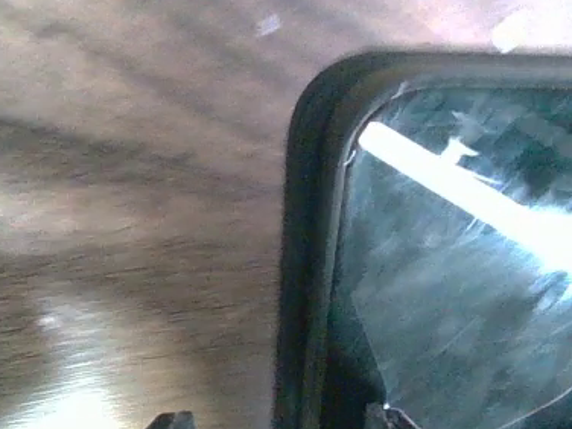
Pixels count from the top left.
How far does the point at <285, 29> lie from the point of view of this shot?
130 mm
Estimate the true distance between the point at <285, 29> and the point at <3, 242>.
73 mm
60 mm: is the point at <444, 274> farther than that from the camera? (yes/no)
yes
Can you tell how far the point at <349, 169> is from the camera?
84 mm
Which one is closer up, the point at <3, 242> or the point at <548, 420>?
the point at <3, 242>
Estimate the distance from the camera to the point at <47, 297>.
98 mm
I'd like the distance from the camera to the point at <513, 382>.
110 mm
